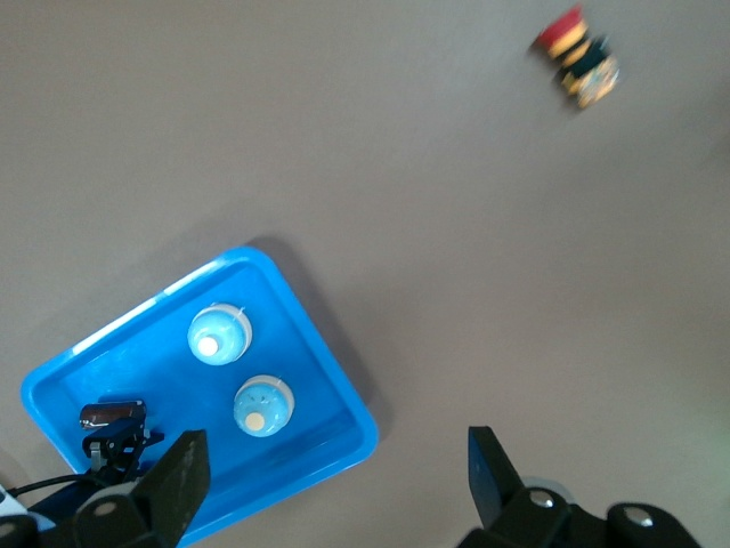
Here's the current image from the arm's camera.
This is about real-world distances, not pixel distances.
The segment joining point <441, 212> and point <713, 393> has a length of 352 millimeters.
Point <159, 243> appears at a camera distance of 464 millimeters.
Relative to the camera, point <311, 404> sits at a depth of 493 millimeters.
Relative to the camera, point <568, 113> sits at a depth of 416 millimeters.
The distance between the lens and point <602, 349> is 465 millimeters.
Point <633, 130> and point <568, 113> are 64 millimeters apart.
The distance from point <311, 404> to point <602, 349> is 320 millimeters.
